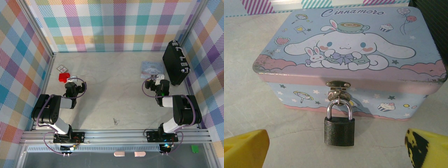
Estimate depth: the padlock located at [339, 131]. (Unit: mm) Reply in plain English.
The distance between the camera and the padlock located at [339, 131] comes out to 141 mm.
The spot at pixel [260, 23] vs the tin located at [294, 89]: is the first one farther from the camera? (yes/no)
Yes
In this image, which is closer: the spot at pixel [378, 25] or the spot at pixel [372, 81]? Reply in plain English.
Between the spot at pixel [378, 25] and the spot at pixel [372, 81], the lens is nearest to the spot at pixel [372, 81].
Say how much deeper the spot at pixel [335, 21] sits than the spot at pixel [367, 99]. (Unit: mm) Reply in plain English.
Relative to the camera, the spot at pixel [335, 21] is deeper than the spot at pixel [367, 99] by 34 mm.
